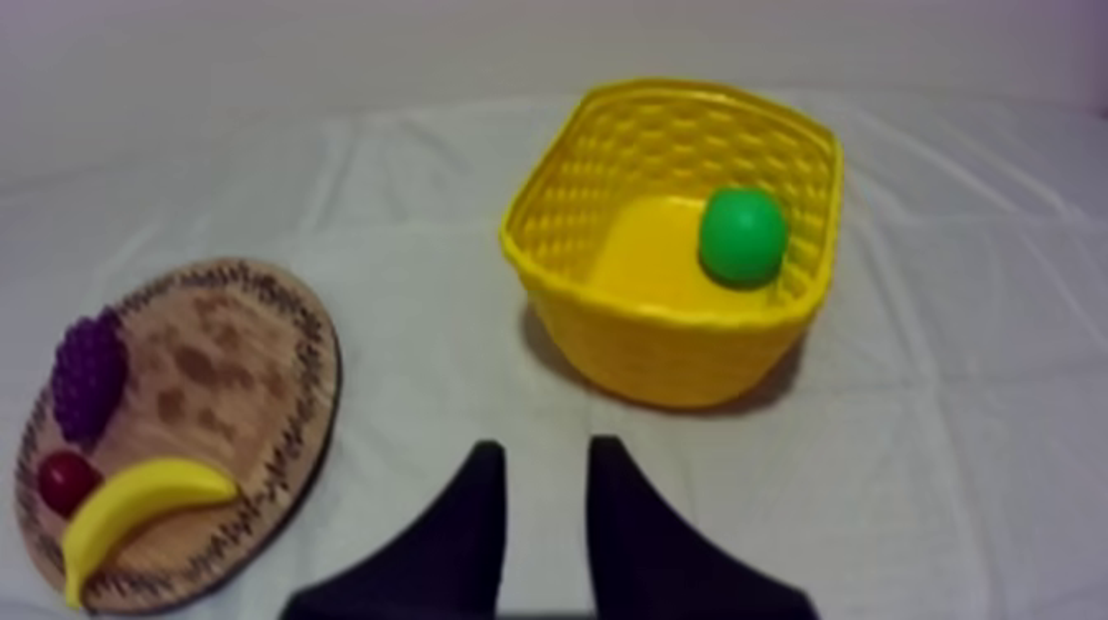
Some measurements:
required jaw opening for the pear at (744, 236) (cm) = 6.0
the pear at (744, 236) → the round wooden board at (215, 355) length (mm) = 392
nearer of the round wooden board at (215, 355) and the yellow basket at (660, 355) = yellow basket
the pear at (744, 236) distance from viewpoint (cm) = 40.8
